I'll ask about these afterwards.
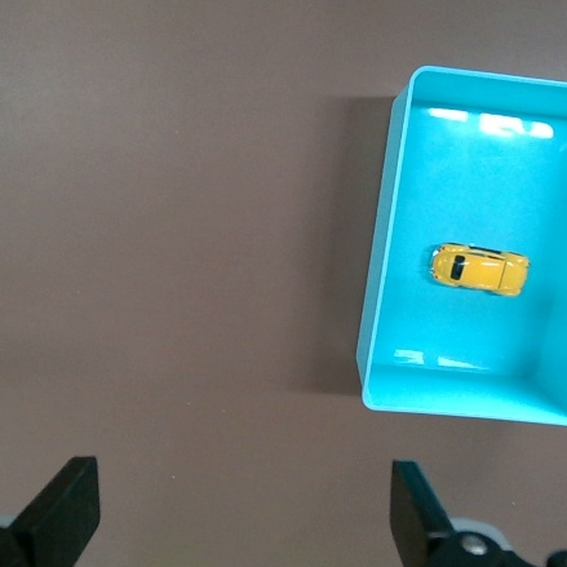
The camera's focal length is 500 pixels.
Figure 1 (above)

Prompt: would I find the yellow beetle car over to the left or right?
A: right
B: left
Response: A

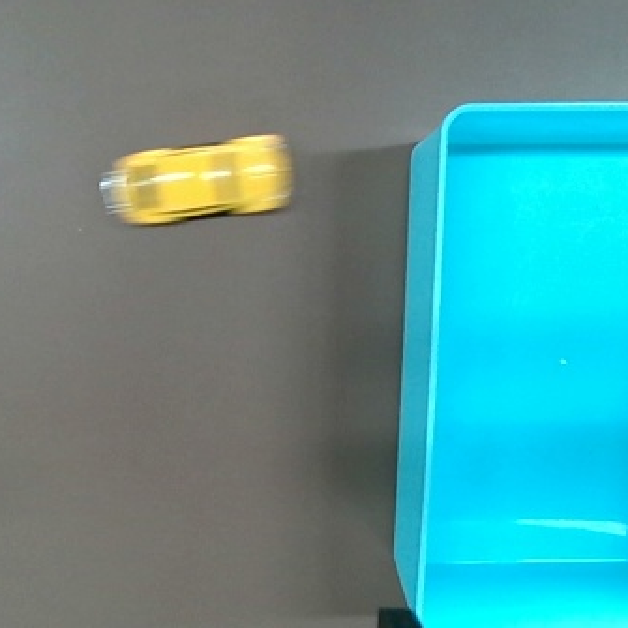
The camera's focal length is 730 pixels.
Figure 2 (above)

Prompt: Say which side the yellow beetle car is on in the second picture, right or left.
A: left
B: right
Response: A

